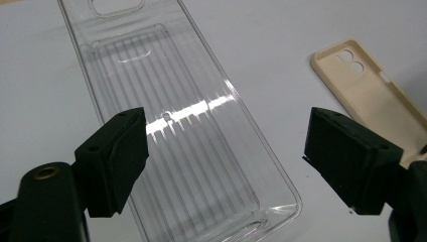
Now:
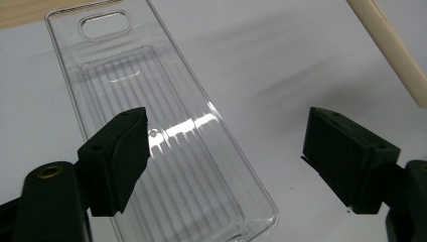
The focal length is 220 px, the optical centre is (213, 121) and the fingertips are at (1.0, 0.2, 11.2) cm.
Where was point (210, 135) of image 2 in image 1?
[225, 118]
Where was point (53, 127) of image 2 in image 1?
[66, 107]
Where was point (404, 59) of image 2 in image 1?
out of view
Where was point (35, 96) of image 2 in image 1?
[46, 74]
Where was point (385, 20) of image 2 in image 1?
out of view
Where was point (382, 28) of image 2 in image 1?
out of view
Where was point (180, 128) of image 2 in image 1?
[193, 110]
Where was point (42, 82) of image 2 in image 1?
[52, 59]
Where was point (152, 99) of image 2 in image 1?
[164, 80]
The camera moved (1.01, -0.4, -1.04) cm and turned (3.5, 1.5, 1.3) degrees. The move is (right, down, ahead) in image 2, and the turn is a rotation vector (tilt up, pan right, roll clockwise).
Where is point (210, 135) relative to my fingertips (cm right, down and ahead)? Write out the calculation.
Same point in image 1: (225, 118)
Lens distortion: small
With the camera's turn undone = (225, 118) rotated by (-3.5, -1.5, -1.3) degrees = (219, 131)
Disparity in x = 219 - 210 = 9 px, too small to triangulate
Estimated depth ~ 25.0 cm
Right of the camera = (x - centre x) * depth / focal length = (210 - 213) * 25.0 / 220 = -0.3 cm
Down from the camera = (y - centre y) * depth / focal length = (135 - 121) * 25.0 / 220 = 1.6 cm
From the fingertips = (right, down, depth) - fingertips = (-0.3, 1.6, 25.0) - (1.0, 0.2, 11.2) = (-1.3, 1.4, 13.8) cm
Between the fingers? no
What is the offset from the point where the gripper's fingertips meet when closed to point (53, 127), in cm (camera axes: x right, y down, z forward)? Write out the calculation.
Same point in image 1: (66, 107)
Lens distortion: small
With the camera's turn undone = (66, 107) rotated by (-3.5, -1.5, -1.3) degrees = (58, 124)
Disparity in x = 58 - 53 = 5 px, too small to triangulate
Estimated depth ~ 22.9 cm
Right of the camera ~ -16.8 cm
Down from the camera ~ 0.7 cm
From the fingertips = (right, down, depth) - fingertips = (-16.8, 0.7, 22.9) - (1.0, 0.2, 11.2) = (-17.8, 0.5, 11.7) cm
Between the fingers? no
